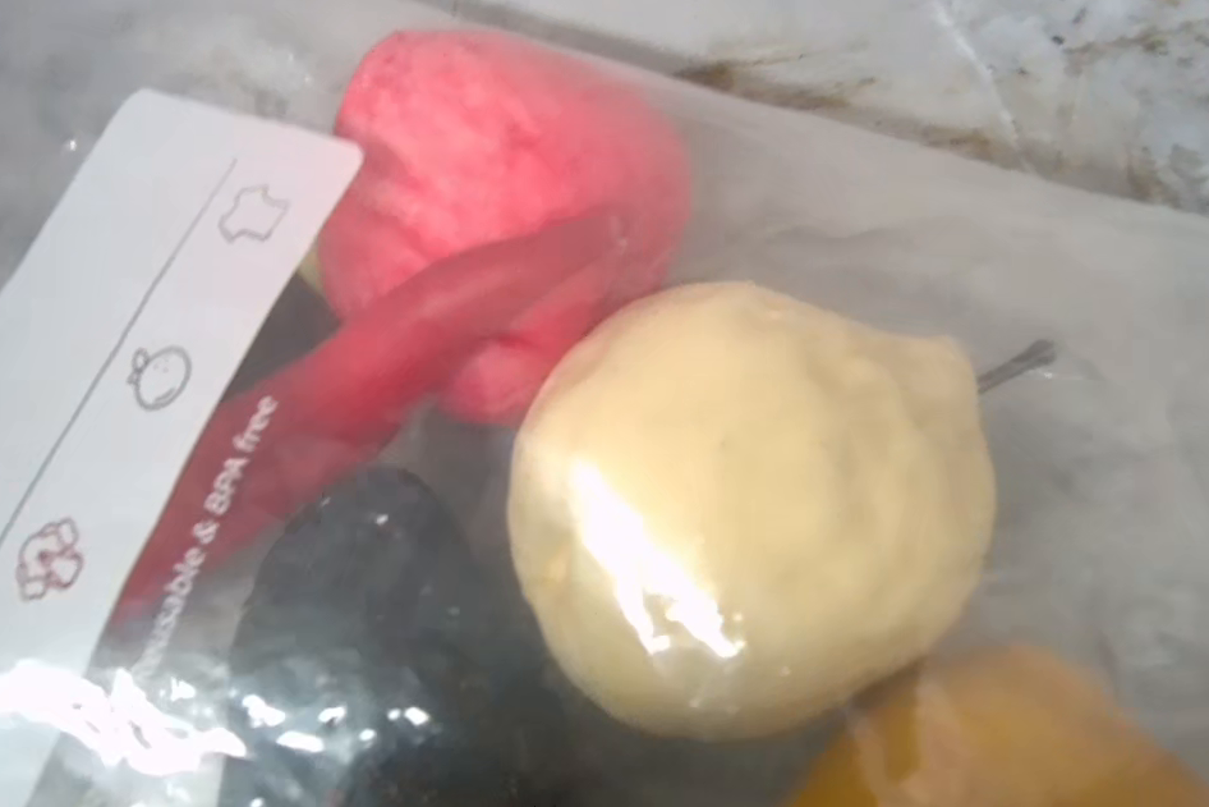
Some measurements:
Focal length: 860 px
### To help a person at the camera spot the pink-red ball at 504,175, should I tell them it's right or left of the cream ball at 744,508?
left

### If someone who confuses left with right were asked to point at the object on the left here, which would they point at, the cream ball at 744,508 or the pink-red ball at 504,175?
the cream ball

